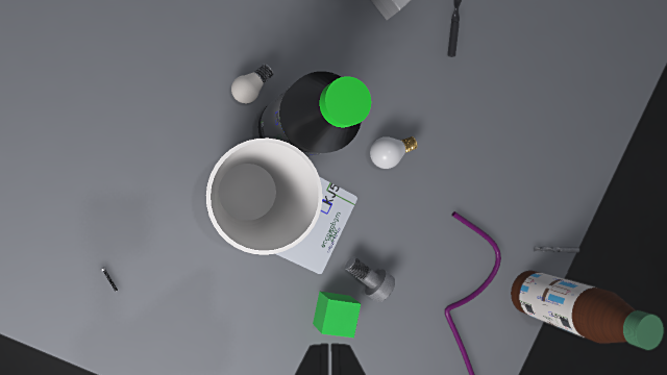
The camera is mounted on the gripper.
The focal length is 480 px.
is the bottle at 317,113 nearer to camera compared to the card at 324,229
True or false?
true
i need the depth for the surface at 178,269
Roughly 43.8 cm.
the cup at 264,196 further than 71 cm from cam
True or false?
false
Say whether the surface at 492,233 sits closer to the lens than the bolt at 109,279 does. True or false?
false
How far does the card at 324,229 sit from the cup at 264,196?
They're about 6.9 cm apart.
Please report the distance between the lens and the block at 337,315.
The block at 337,315 sits about 44.9 cm away.
